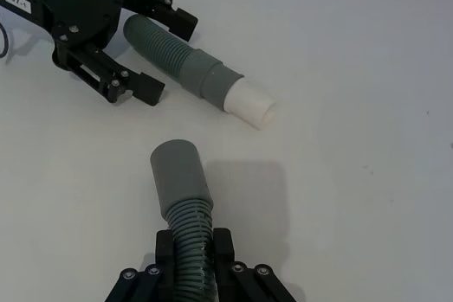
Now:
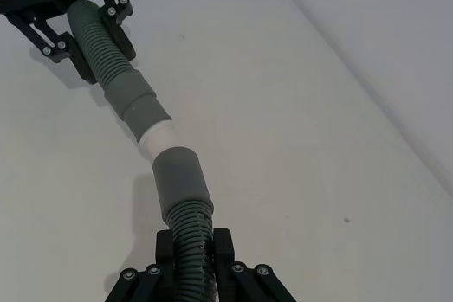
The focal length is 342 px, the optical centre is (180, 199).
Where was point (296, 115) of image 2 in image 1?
[319, 38]
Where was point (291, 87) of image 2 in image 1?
[301, 9]
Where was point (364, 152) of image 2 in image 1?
[430, 50]
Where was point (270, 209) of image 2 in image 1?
[323, 166]
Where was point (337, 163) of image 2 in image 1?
[396, 76]
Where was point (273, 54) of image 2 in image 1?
out of view
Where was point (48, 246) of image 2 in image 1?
[53, 301]
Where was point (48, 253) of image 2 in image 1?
out of view
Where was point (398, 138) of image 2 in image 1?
out of view
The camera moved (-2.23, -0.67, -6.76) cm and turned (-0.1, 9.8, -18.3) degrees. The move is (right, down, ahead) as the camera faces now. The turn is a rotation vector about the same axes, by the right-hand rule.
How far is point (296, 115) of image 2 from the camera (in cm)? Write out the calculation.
Match in image 1: (319, 38)
Lens distortion: small
With the camera's turn undone = (319, 38) rotated by (0.1, -9.8, 18.3) degrees = (296, 87)
Shift in y = 87 - 115 = -28 px
Pixels from centre = 87 - 199 = -112 px
Depth = (focal length * move down - pixels from centre * move ahead) / shift = (342 * (-0.67) - (-112) * (-6.76)) / (-28) = (-229.14 - 757.12) / (-28) = -986.26 / (-28) = 35.2 cm
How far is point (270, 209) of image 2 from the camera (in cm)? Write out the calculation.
Match in image 1: (323, 166)
Lens distortion: small
With the camera's turn undone = (323, 166) rotated by (0.1, -9.8, 18.3) degrees = (262, 202)
Shift in x = 262 - 270 = -8 px, too small to triangulate
Depth by eye ~ 29.2 cm
